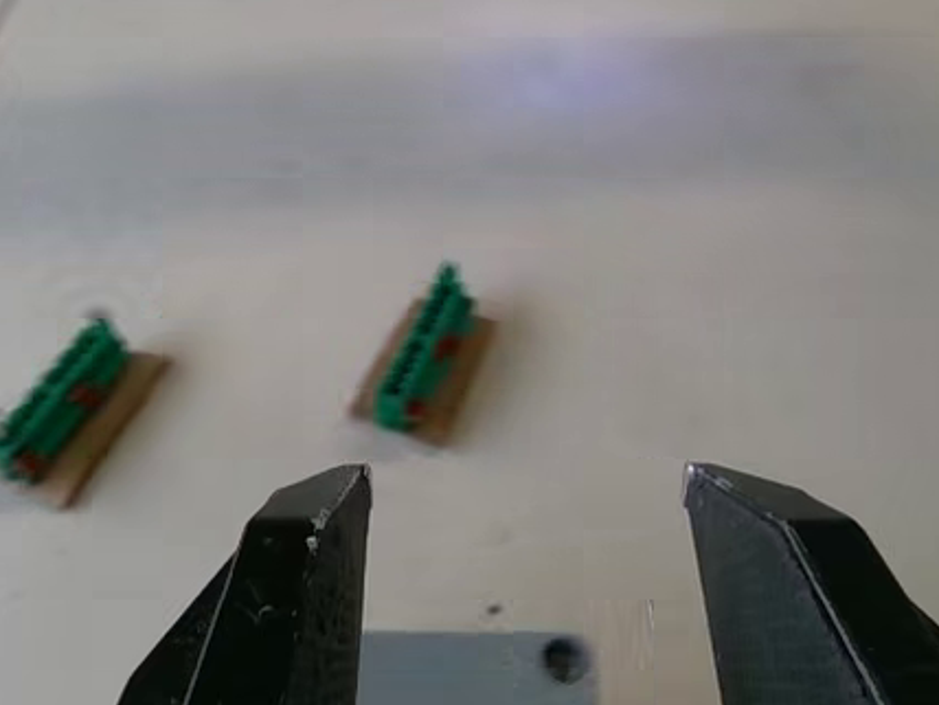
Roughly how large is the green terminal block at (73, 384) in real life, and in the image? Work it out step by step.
Actual size ≈ 4.7 cm
Edge pixels: (2, 472), (115, 334)
Size in the image = √((115 − 2)² + (472 − 334)²) = 178 px
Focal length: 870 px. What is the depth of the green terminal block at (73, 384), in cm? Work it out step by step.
Distance from the camera = focal length × actual size / size in the image = 870 × 4.7 / 178 = 23.0 cm
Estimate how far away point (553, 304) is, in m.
0.250
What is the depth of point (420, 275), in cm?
25.8
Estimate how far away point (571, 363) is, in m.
0.238
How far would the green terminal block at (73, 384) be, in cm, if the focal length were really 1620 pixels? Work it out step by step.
Distance from the camera = focal length × actual size / size in the image = 1620 × 4.7 / 178 = 42.8 cm
